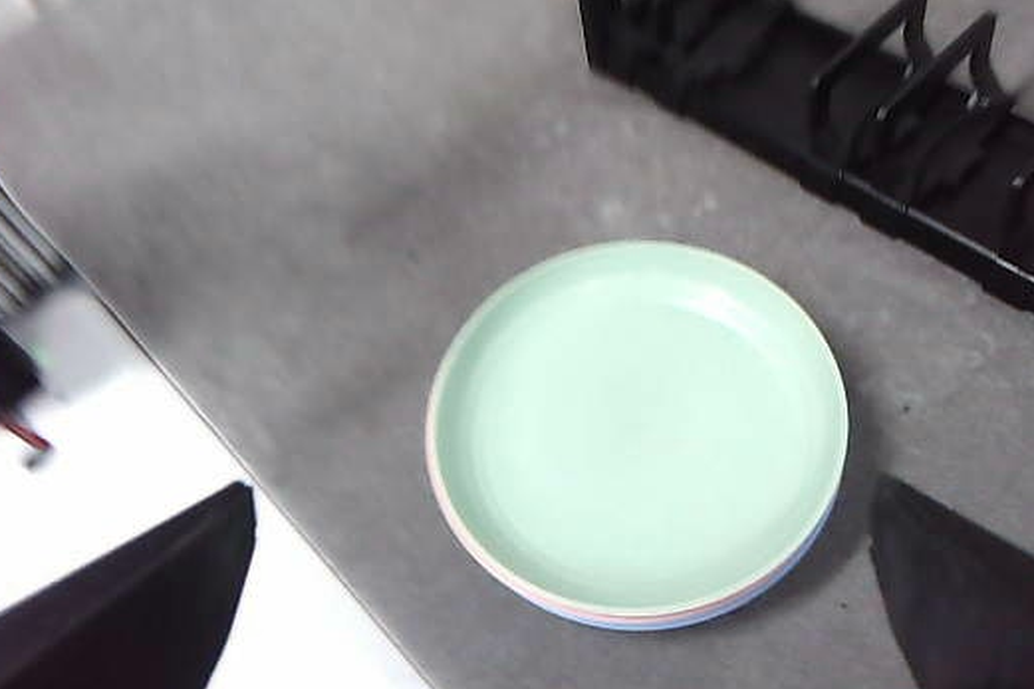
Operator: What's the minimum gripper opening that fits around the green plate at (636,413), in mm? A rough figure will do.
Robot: About 201 mm
